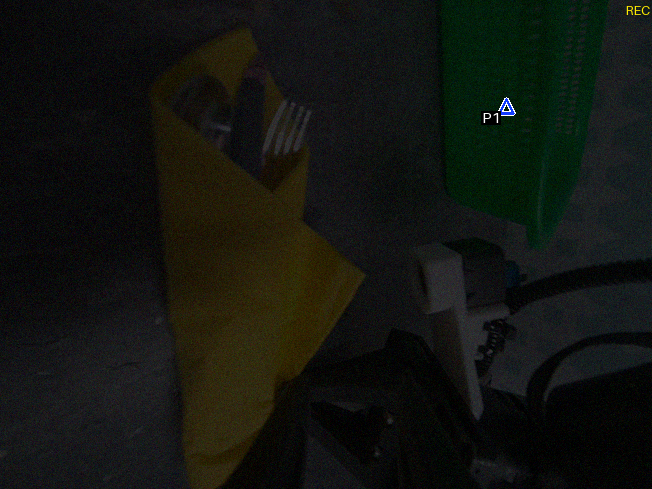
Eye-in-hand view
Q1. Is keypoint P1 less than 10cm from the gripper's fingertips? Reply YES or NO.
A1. NO

